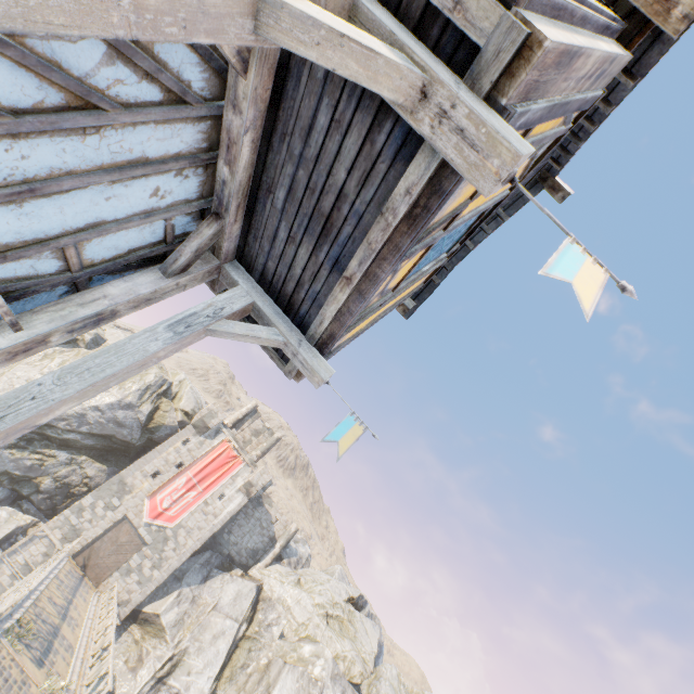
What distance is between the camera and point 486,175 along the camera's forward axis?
5.93 ft

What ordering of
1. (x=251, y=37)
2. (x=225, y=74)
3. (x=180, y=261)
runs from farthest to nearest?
1. (x=180, y=261)
2. (x=225, y=74)
3. (x=251, y=37)

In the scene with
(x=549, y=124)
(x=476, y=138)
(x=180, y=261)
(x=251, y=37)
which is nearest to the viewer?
(x=251, y=37)

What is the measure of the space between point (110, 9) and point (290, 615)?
128 feet

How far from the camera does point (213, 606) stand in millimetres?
28828

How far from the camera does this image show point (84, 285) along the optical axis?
3305 mm

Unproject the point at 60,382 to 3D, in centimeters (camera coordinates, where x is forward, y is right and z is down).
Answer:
(280, -232, 28)

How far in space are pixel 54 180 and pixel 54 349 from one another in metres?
37.8

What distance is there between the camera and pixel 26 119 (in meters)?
2.02

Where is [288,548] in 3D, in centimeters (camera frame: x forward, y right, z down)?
(3712, -621, 2152)

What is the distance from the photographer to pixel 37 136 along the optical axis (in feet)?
7.06

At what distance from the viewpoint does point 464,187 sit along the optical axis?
2.64 metres

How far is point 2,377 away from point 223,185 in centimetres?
3596

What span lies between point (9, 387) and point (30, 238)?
34.7 metres

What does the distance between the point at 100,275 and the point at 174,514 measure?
32306mm

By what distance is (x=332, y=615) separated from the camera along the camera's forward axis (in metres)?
32.0

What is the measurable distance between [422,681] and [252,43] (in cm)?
9420

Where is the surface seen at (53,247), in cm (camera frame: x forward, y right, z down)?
(277, -234, -79)

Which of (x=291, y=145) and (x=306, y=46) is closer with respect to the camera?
(x=306, y=46)

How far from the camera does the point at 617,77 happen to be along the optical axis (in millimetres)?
3955

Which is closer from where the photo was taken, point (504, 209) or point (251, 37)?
point (251, 37)

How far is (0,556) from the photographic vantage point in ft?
77.2
